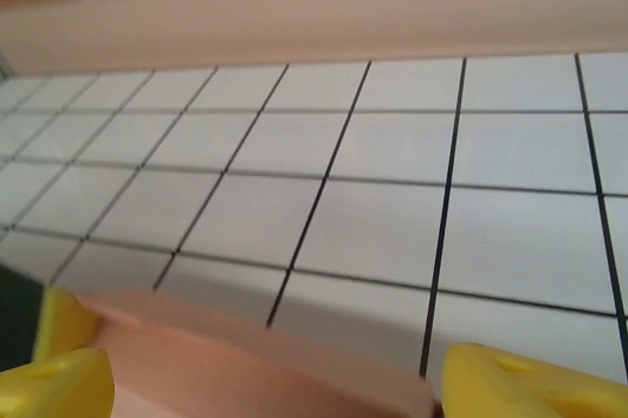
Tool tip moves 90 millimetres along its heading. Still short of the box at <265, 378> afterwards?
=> no
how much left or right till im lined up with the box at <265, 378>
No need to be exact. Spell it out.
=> left: two millimetres
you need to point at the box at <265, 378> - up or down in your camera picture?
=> down
